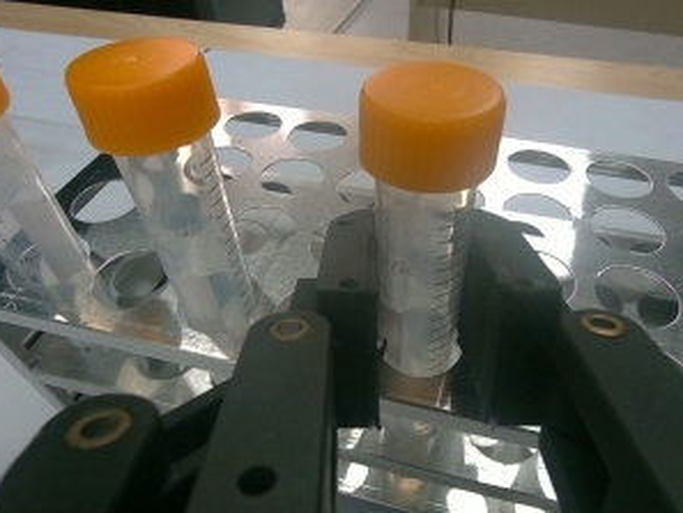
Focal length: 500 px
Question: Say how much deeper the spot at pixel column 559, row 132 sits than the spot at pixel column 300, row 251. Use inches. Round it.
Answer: 6 inches

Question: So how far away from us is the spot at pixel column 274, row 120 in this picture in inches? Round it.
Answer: 7 inches

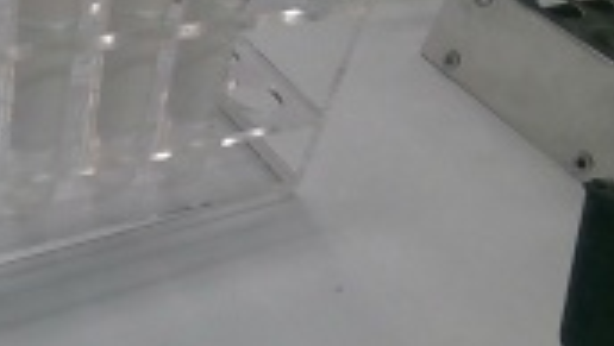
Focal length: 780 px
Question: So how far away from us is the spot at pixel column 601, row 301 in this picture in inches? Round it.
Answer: 4 inches

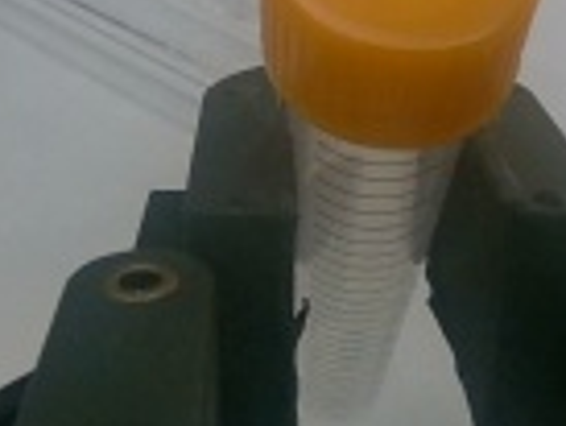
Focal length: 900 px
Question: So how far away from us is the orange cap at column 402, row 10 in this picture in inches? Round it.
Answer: 3 inches

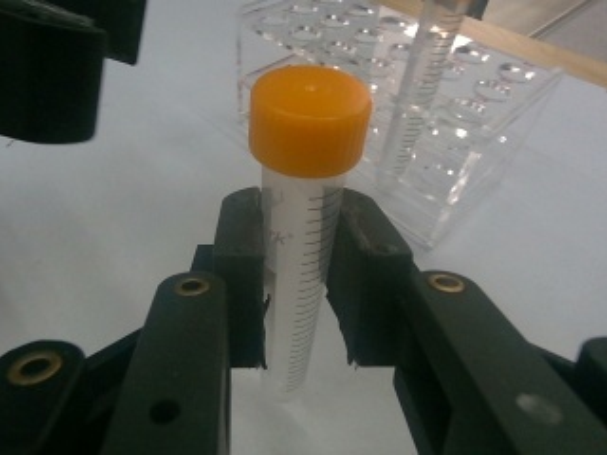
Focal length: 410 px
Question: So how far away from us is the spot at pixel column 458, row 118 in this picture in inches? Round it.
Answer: 7 inches

